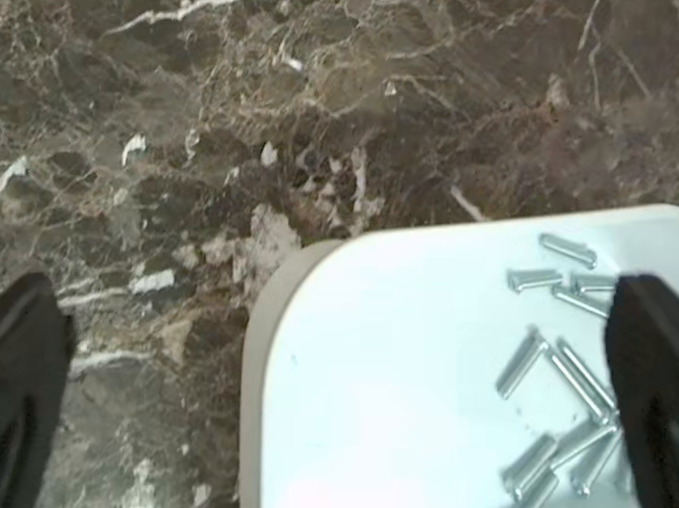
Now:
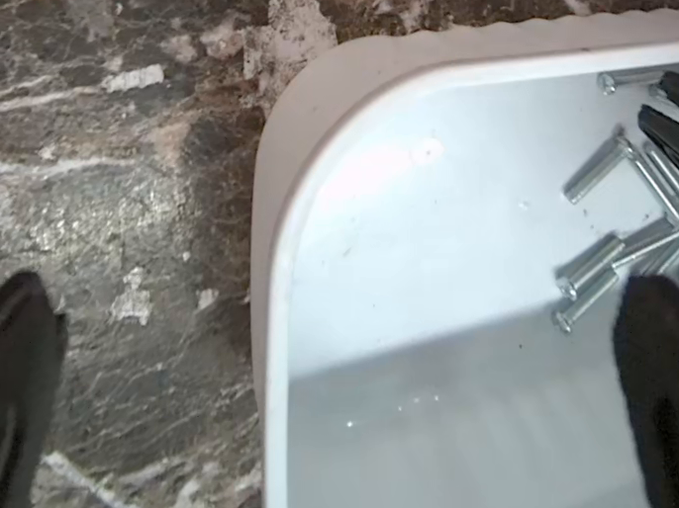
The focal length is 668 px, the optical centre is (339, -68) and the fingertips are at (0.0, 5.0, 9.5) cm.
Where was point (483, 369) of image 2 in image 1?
out of view
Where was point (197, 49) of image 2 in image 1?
[199, 257]
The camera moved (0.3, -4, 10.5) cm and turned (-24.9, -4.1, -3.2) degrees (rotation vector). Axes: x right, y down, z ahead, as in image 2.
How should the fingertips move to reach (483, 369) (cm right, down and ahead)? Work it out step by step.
Same point in image 1: out of view, so can't triangulate
Depth by eye ≈ 26.0 cm
Right of the camera ≈ 5.6 cm
Down from the camera ≈ 16.0 cm
From the fingertips = (right, down, depth) - fingertips = (5.6, 16.0, 26.0) - (0.0, 5.0, 9.5) = (5.6, 11.0, 16.5) cm
Between the fingers? no
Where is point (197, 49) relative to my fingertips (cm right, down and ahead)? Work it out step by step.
Same point in image 1: (199, 257)
Lens distortion: small, but non-square pixels can throw off triangulation
Depth by eye ≈ 21.0 cm
Right of the camera ≈ -4.5 cm
Down from the camera ≈ 3.5 cm
From the fingertips = (right, down, depth) - fingertips = (-4.5, 3.5, 21.0) - (0.0, 5.0, 9.5) = (-4.5, -1.5, 11.5) cm
Between the fingers? no
